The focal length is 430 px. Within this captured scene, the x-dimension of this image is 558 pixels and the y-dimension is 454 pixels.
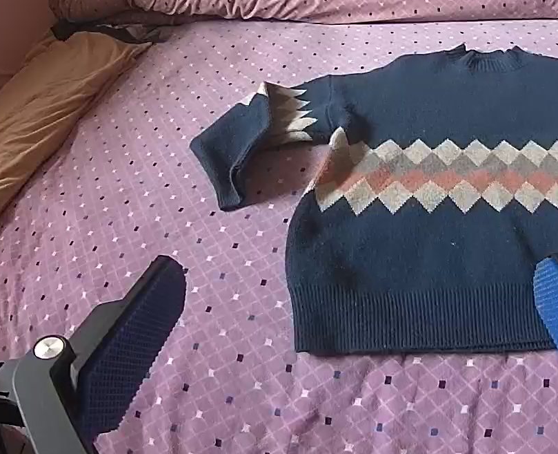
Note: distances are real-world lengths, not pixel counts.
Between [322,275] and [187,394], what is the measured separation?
203 mm

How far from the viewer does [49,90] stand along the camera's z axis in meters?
0.876

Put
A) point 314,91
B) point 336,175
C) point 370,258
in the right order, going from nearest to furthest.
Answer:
point 370,258, point 336,175, point 314,91

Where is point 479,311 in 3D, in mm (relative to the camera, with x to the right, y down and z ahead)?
(201, 95, 404)

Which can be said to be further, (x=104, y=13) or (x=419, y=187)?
(x=104, y=13)

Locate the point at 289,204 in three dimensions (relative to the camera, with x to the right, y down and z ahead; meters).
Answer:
(0.014, -0.031, 0.583)

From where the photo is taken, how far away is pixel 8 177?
0.721 meters

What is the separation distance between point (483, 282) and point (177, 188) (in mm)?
456

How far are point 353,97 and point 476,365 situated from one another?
48.6 cm

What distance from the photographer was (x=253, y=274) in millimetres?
519

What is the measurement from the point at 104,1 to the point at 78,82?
351 millimetres

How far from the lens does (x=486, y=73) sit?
2.165 ft

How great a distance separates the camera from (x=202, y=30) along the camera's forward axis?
3.410 feet

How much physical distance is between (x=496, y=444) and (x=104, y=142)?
80.6 centimetres

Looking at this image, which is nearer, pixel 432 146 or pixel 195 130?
pixel 432 146

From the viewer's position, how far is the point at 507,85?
24.62 inches

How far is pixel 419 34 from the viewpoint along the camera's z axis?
82.2 cm

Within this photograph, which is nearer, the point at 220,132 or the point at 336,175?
the point at 336,175

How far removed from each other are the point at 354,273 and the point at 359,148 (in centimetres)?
21.7

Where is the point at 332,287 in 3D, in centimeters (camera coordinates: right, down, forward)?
(5.6, 6.5, 45.3)

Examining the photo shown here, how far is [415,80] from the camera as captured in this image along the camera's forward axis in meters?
0.687

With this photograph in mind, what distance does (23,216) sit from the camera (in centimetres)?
68.4

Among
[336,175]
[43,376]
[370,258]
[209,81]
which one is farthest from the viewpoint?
[209,81]
